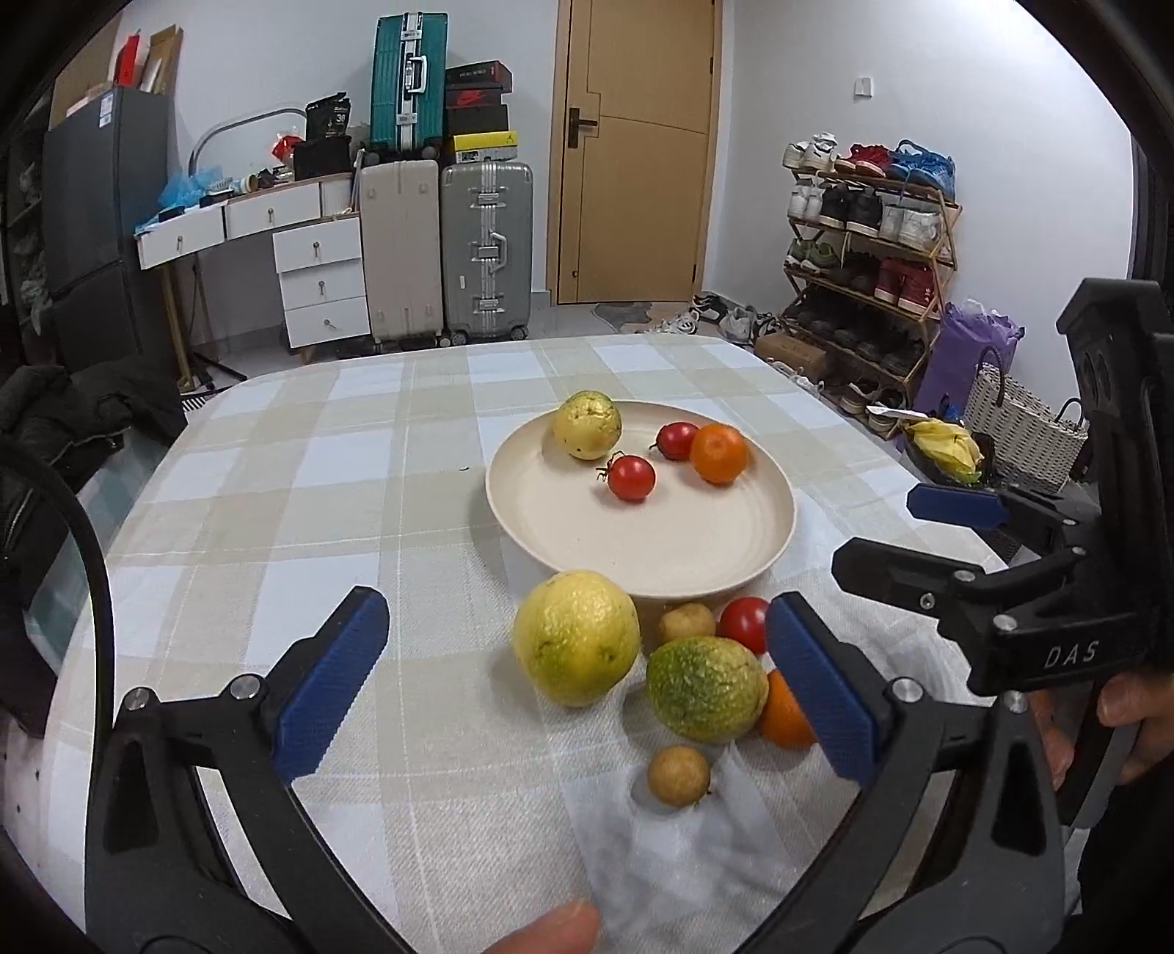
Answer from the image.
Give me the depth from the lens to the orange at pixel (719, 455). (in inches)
Approx. 12.0in

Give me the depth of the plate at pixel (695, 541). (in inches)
Approx. 10.5in

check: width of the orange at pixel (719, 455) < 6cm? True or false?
True

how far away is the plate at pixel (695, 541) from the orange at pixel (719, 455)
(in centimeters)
Approx. 7.0cm

